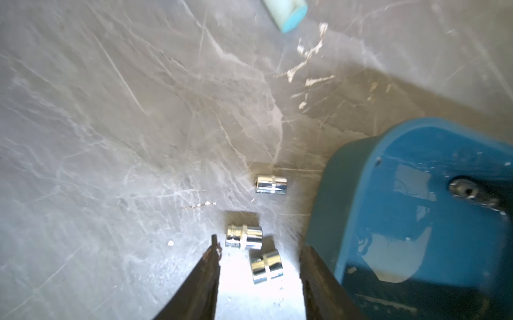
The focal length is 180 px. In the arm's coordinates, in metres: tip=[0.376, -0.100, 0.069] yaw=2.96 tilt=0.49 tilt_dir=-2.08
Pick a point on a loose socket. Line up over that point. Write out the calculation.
Loose socket: pixel (267, 266)
Where the gripper would land: (245, 216)
Gap right in the image ≈ 0.017 m
Gap up in the image ≈ -0.035 m
Image right, in the arm's axes = (cos(yaw), sin(yaw)) = (cos(2.96), sin(2.96)) = (-0.984, 0.181)
Image up, in the arm's axes = (-sin(yaw), cos(yaw)) = (-0.181, -0.984)
Move = gap right × image right + gap up × image up = 0.017 × (-0.984, 0.181) + (-0.035) × (-0.181, -0.984) = (-0.010, 0.038) m
Goal = tip + move = (0.376, -0.100) + (-0.010, 0.038) = (0.366, -0.062) m
Length of the move = √((-0.010)² + 0.038²) = 0.039 m
Lined up already (within 0.02 m)? 0.039 ≥ 0.02, so no
